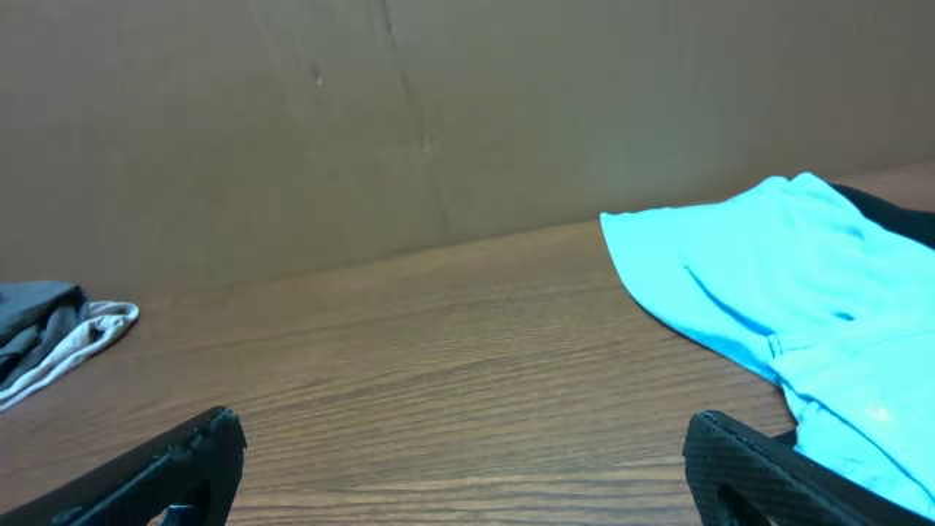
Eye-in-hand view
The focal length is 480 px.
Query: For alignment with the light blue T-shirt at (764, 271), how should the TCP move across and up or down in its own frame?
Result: Right by 261 millimetres / down by 107 millimetres.
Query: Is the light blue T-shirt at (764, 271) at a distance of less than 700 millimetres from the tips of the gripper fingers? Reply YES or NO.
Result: YES.
